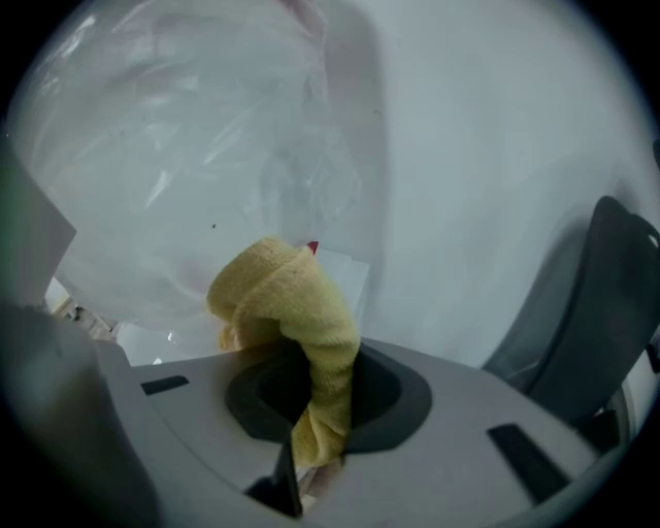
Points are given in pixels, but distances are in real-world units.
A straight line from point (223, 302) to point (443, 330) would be 0.310 m long.
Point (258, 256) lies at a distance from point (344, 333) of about 0.058 m.
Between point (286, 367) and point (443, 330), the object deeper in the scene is point (443, 330).
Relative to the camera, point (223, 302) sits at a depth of 0.077 m.
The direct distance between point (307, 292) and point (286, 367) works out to 0.040 m.
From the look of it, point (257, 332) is 0.079 m from the camera.
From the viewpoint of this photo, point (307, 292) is 0.072 m away.
